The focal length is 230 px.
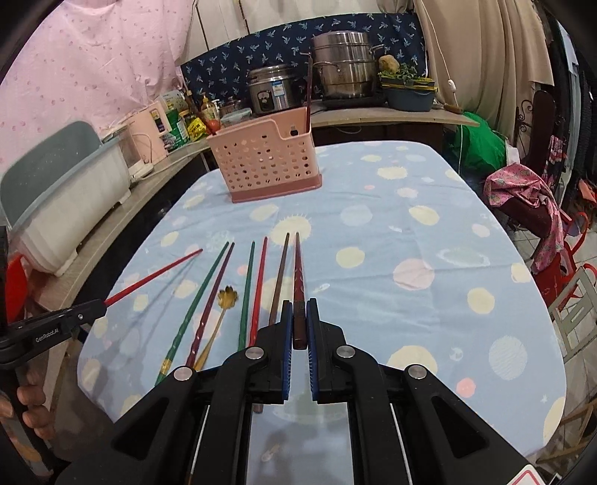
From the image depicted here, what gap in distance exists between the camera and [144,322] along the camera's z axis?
10.51 inches

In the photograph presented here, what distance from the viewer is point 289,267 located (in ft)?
0.939

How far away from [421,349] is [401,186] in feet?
0.927

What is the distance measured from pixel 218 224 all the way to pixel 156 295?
171 millimetres

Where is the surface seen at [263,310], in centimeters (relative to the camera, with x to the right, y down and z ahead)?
(-4.0, 6.6, 24.8)

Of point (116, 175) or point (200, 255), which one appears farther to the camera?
point (116, 175)

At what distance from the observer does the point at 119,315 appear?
0.286 m

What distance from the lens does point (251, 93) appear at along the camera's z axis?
909mm

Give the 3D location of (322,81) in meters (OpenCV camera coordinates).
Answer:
(0.099, -0.746, 0.820)

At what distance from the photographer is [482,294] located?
0.624 ft

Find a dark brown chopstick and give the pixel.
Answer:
[297,269]

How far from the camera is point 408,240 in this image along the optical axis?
27.2 centimetres

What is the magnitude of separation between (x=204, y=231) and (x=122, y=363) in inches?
10.57

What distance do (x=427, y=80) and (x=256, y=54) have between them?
0.921 m

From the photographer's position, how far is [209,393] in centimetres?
6.3

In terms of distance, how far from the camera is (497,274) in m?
0.200

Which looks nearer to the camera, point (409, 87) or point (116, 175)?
point (116, 175)

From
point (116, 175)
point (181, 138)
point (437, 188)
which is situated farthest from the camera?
point (181, 138)
